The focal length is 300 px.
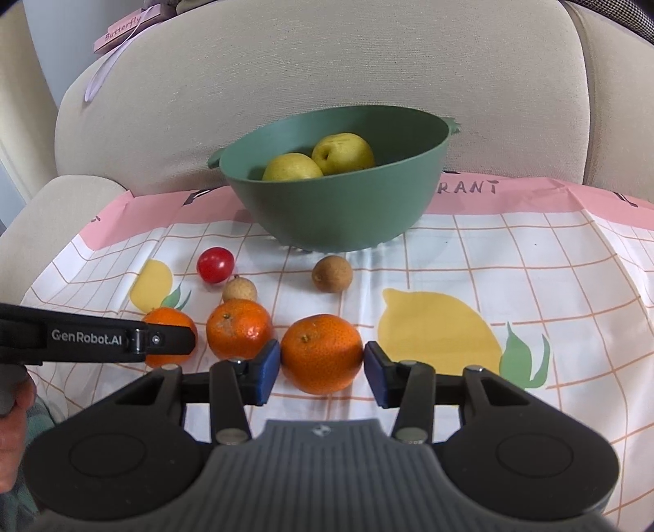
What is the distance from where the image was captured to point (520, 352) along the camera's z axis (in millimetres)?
163

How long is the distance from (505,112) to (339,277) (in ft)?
0.997

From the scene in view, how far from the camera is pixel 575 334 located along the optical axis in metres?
0.158

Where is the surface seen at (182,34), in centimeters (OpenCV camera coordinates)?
(-20.7, -35.0, 30.6)

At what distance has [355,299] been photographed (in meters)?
0.212

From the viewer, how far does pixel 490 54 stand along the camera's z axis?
25.7 cm

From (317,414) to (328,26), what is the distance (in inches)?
15.63

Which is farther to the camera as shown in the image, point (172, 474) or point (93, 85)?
point (93, 85)

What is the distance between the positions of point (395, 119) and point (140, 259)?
309 mm

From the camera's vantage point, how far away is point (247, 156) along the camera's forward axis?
0.922 feet

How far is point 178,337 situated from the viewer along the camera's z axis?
173 millimetres

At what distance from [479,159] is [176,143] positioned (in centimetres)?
41.7

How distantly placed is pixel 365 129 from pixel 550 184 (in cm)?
22.5

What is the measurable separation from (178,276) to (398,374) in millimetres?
234

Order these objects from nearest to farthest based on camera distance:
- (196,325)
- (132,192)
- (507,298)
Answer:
(507,298) < (196,325) < (132,192)

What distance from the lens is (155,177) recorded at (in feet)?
1.390

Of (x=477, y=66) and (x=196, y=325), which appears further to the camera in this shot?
(x=477, y=66)

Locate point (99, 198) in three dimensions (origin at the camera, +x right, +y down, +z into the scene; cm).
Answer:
(-39.2, -13.4, 41.8)

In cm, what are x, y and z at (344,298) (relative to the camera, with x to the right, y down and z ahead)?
(1.4, 1.6, 21.5)

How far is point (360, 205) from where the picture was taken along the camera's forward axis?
0.187 m

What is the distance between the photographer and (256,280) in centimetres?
24.4

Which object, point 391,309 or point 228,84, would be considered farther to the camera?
point 228,84

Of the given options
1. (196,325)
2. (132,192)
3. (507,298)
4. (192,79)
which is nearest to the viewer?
(507,298)
